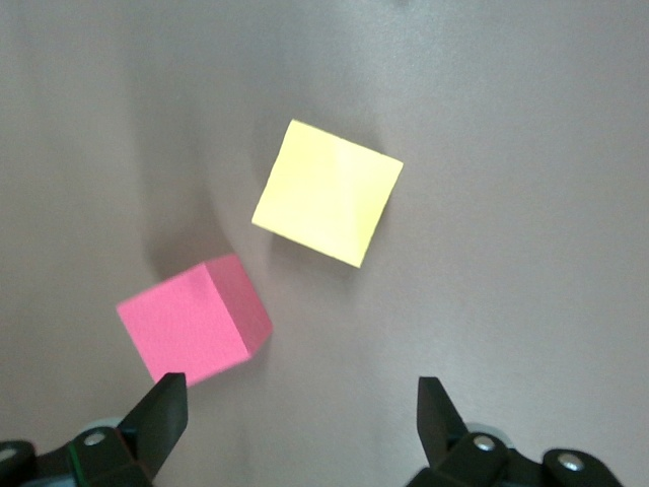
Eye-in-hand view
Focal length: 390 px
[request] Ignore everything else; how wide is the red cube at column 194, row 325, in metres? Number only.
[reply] 0.08
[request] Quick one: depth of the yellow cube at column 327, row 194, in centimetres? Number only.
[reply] 21
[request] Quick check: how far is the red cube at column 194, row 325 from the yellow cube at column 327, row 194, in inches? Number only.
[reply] 4
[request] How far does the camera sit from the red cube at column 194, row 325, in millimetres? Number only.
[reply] 219
